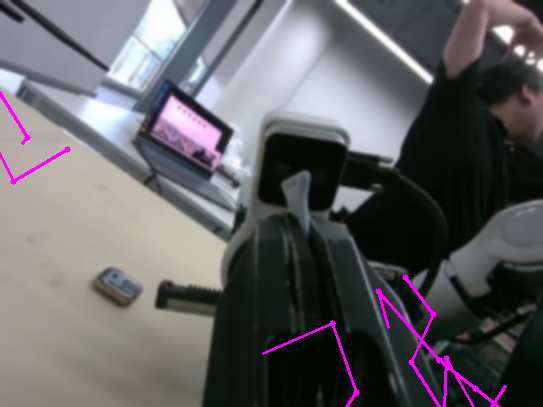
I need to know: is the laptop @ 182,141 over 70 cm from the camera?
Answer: yes
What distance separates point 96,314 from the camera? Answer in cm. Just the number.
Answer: 26.3
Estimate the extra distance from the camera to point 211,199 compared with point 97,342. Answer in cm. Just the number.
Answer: 96.7
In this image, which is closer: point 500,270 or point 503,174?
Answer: point 500,270
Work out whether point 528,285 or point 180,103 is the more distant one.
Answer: point 180,103
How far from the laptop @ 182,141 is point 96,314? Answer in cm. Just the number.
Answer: 114.7
